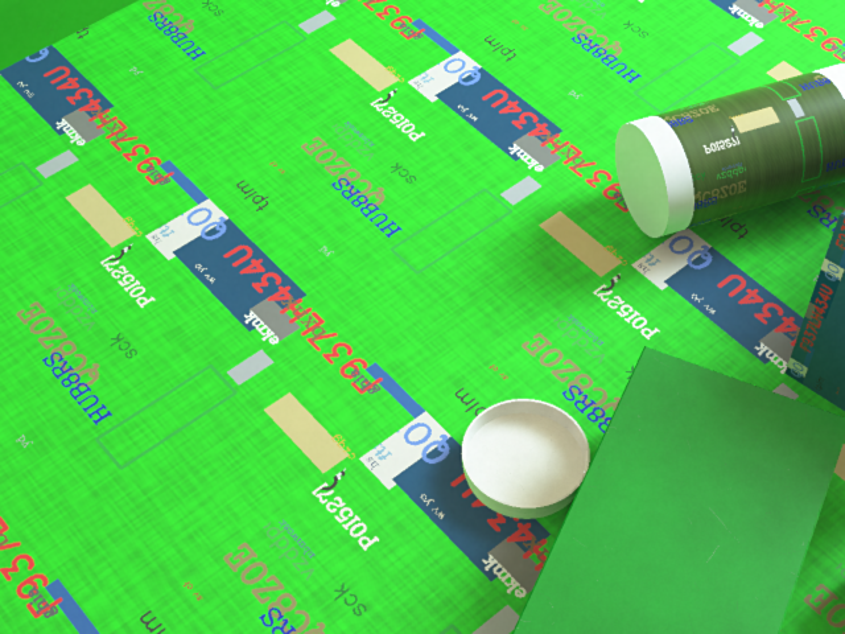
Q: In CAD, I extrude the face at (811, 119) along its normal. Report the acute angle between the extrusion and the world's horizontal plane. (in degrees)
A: 63
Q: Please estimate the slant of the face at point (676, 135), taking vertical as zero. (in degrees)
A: 86
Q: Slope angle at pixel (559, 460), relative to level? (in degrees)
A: 0
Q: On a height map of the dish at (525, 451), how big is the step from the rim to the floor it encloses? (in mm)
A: 10
